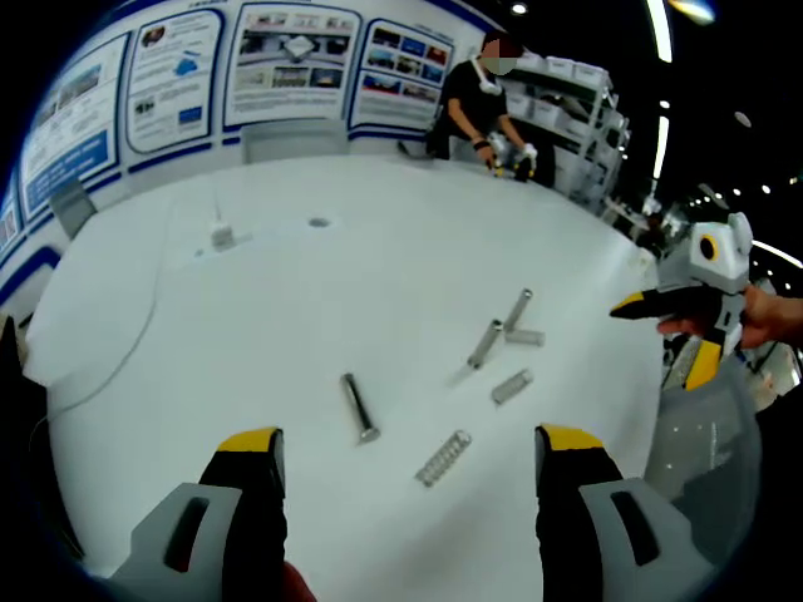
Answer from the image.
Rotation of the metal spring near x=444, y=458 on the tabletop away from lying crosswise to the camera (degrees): 48°
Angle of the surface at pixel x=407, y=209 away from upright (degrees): 90°
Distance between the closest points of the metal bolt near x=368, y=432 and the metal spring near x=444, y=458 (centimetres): 4.1 centimetres
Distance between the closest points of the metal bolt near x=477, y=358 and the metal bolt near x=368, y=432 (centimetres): 11.0 centimetres
